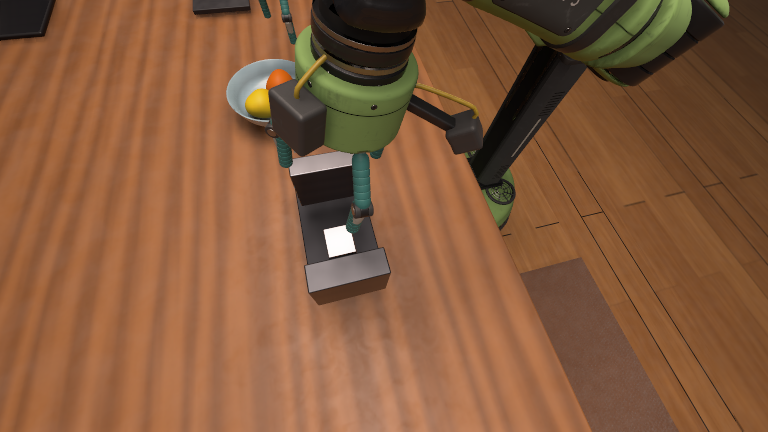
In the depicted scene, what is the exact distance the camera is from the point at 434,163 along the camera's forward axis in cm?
62.2

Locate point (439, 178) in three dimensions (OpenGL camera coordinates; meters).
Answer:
(0.114, 0.077, -0.607)

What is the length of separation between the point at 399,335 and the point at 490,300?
16.7cm

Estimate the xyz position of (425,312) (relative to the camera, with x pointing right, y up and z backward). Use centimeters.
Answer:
(6.9, -16.0, -49.1)

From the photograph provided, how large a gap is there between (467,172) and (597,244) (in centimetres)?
131.0

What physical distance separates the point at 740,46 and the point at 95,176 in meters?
4.05

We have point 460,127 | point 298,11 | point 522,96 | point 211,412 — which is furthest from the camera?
point 522,96

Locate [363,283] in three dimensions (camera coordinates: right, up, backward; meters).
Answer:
(-0.025, -0.084, -0.368)

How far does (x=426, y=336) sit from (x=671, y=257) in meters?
1.75

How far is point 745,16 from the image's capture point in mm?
2571

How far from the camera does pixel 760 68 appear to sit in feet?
7.42

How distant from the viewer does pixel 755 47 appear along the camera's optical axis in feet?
7.80

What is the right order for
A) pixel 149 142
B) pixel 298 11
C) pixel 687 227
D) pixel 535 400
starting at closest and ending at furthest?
1. pixel 535 400
2. pixel 149 142
3. pixel 298 11
4. pixel 687 227

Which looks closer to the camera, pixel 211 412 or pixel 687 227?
pixel 211 412

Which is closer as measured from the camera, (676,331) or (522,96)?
(522,96)

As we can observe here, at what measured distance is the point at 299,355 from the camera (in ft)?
1.48

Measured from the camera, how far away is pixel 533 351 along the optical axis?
476 mm

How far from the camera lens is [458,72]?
2.01 m

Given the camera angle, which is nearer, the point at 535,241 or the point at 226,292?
the point at 226,292

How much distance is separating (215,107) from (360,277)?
545mm

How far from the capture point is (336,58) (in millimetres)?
170

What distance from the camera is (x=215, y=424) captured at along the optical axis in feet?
1.34

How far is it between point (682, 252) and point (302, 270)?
6.476ft
